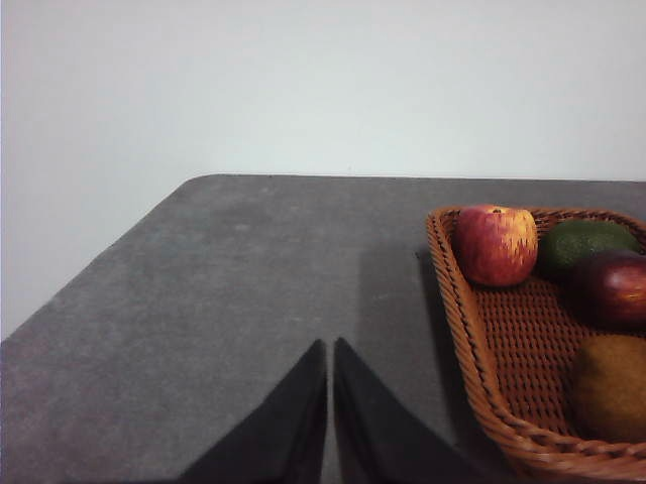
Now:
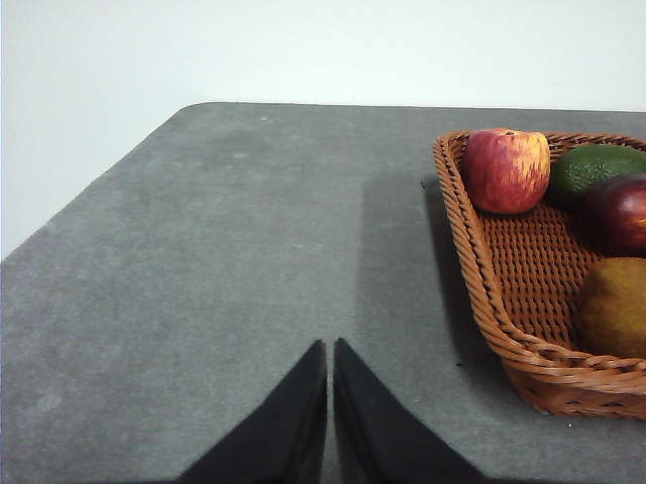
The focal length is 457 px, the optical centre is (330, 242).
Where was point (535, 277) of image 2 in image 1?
[528, 352]
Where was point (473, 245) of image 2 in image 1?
[465, 324]
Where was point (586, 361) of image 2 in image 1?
[577, 446]
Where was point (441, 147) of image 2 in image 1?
[433, 223]
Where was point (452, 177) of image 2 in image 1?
[444, 253]
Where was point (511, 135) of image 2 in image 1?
[498, 213]
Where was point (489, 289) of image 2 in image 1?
[481, 371]
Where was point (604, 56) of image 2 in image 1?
[585, 130]
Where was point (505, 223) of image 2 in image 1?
[497, 295]
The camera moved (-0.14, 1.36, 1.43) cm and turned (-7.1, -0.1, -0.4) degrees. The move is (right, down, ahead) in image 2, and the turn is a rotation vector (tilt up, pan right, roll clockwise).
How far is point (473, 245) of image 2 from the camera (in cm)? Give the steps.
Match in image 1: (465, 324)
Lens distortion: small
Corrected for the turn = (465, 324) rotated by (7.1, 0.1, 0.4) degrees = (464, 267)
Parallax in y = 267 - 245 = 22 px
Pixels from centre = 267 - 242 = 25 px
Depth = (focal length * move down - pixels from centre * move ahead) / parallax = (457 * 1.36 - 25 * 1.43) / 22 = (621.52 - 35.75) / 22 = 585.77 / 22 = 26.6 cm
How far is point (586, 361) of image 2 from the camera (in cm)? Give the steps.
Match in image 1: (577, 446)
Lens distortion: small
Corrected for the turn = (577, 446) rotated by (7.1, 0.1, 0.4) degrees = (566, 383)
Parallax in y = 383 - 361 = 22 px
Pixels from centre = 383 - 242 = 141 px
Depth = (focal length * move down - pixels from centre * move ahead) / parallax = (457 * 1.36 - 141 * 1.43) / 22 = (621.52 - 201.63) / 22 = 419.89 / 22 = 19.1 cm
